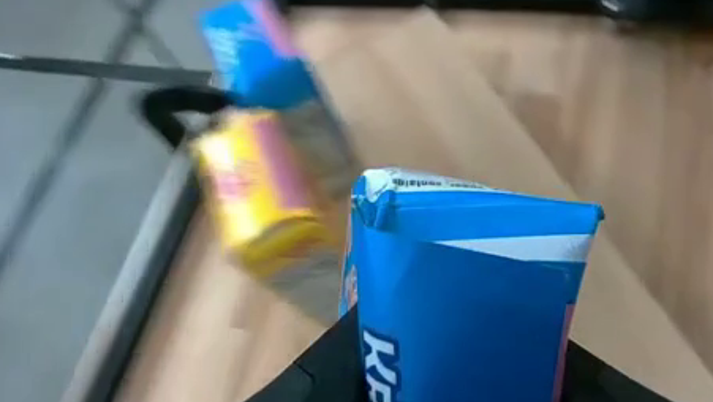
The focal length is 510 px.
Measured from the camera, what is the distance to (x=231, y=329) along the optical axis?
0.382 m

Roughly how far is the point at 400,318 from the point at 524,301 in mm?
16

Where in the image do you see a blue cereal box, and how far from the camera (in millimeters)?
[460,342], 63 millimeters

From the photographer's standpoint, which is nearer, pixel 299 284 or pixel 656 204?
pixel 299 284

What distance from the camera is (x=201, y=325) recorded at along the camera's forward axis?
390 mm

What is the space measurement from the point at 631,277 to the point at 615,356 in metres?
0.047

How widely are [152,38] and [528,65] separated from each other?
170.1 centimetres

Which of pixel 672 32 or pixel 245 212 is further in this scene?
pixel 672 32

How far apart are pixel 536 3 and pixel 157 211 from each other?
1.186 feet

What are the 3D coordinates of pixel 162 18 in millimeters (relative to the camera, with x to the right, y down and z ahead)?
(-672, -631, 1870)

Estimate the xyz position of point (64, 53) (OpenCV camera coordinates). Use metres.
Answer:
(-1.038, -0.522, 1.927)

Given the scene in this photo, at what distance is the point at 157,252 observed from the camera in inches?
16.33

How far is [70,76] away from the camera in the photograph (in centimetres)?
185.5

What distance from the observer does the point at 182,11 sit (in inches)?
72.97

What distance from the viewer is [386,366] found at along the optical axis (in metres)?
0.066

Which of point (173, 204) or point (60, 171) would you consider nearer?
point (173, 204)

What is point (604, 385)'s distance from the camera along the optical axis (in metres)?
0.065

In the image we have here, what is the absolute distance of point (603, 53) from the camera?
15.74 inches
